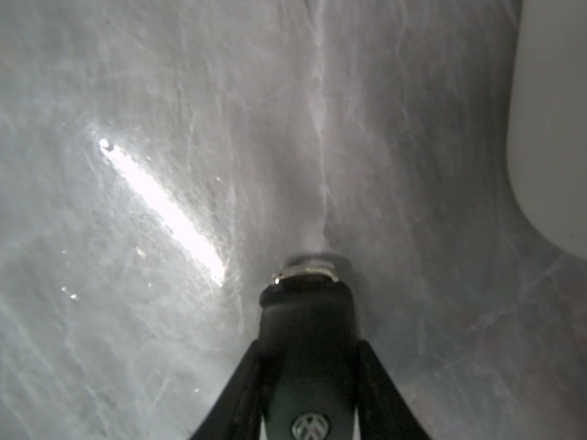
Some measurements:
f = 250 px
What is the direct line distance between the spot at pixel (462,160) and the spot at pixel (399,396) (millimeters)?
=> Looks like 73 millimeters.
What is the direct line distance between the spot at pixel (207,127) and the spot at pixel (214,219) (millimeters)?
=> Looks like 28 millimeters.
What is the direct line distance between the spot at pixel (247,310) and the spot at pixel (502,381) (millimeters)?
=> Looks like 113 millimeters.
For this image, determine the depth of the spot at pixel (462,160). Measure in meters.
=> About 0.084 meters.
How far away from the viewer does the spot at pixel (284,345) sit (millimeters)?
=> I'd estimate 78 millimeters.
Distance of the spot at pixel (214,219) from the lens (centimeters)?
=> Somewhere near 8.5 centimeters.
